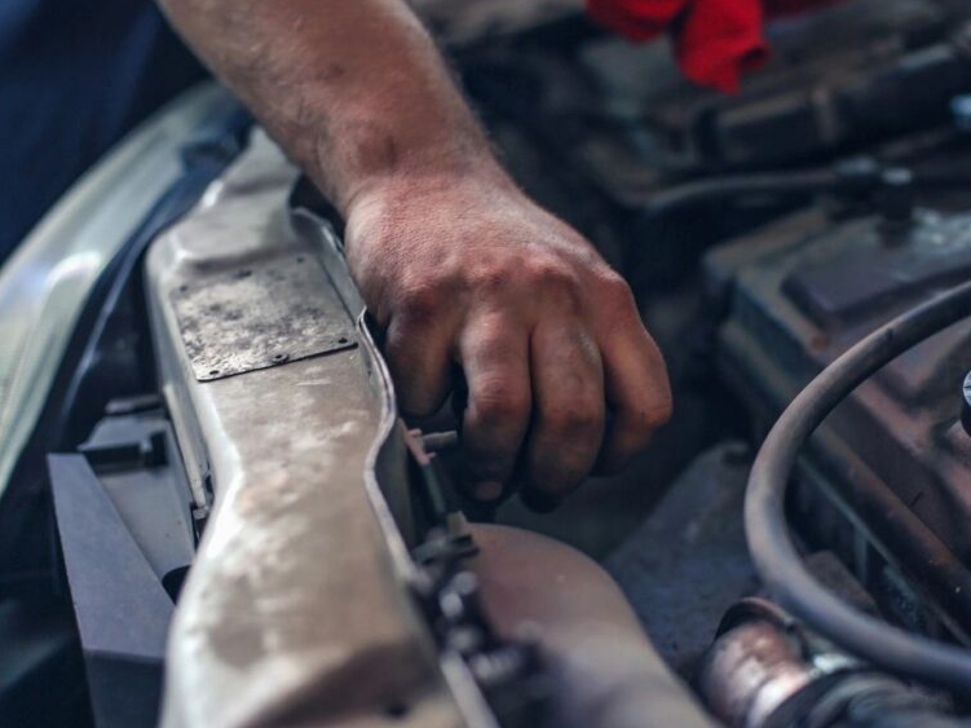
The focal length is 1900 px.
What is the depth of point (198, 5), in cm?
82.0
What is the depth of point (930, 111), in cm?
86.9
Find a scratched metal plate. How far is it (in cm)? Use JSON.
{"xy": [260, 318], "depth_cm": 67.1}
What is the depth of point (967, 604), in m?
0.592
